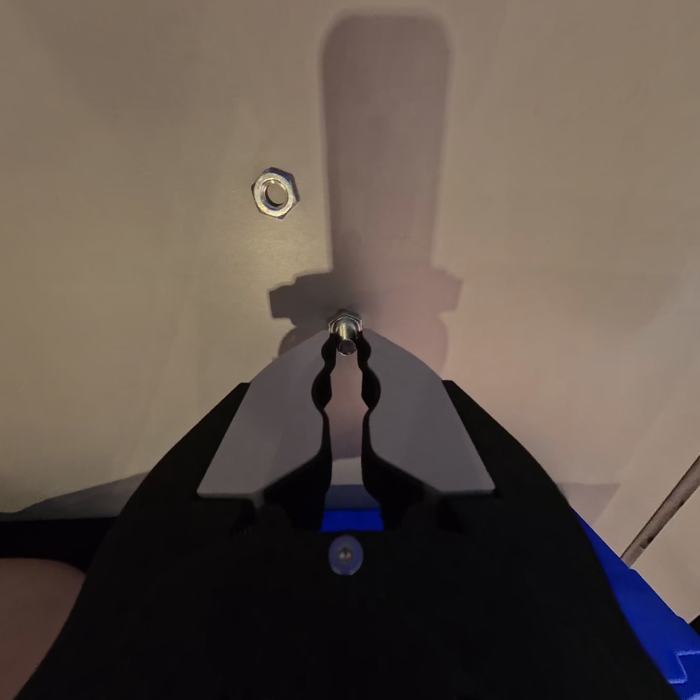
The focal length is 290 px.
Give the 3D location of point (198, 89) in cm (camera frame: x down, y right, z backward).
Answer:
(-9.8, -5.7, -11.0)

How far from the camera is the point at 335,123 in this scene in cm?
11.8

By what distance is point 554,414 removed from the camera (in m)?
0.20

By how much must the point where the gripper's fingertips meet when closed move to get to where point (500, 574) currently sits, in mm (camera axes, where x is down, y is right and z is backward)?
(43, 26, 97)

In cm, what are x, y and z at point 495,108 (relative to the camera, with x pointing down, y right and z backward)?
(-9.8, 5.9, -11.9)

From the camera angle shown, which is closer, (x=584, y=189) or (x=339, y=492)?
(x=584, y=189)

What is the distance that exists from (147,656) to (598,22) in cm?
21.4

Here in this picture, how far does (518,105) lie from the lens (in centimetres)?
11.9

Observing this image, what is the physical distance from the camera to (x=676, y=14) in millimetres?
110

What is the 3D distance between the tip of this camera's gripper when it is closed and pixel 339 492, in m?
0.14

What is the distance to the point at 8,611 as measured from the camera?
0.18m

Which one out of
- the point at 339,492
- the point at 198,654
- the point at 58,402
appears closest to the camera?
the point at 198,654

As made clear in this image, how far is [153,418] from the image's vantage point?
17.7 cm

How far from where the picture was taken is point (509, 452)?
2.86 inches

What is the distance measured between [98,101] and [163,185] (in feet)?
0.10

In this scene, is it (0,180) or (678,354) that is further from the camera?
(678,354)

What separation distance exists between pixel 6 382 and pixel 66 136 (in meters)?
0.13

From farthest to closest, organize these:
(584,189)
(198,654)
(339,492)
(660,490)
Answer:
1. (660,490)
2. (339,492)
3. (584,189)
4. (198,654)

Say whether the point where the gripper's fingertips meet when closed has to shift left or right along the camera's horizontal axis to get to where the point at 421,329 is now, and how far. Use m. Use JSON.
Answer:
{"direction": "right", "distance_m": 0.041}

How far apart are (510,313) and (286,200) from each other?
0.13 m

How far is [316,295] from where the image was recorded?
15.0cm

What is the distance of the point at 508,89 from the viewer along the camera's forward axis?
117 mm

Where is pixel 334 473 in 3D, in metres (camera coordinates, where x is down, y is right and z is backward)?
(0.089, -0.011, -0.211)

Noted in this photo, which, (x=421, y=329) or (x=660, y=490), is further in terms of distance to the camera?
(x=660, y=490)

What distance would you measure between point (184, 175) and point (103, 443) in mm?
167

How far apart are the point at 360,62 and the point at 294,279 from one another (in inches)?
3.41

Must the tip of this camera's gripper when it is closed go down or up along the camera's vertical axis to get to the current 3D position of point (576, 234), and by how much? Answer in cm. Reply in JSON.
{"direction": "up", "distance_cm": 5.0}
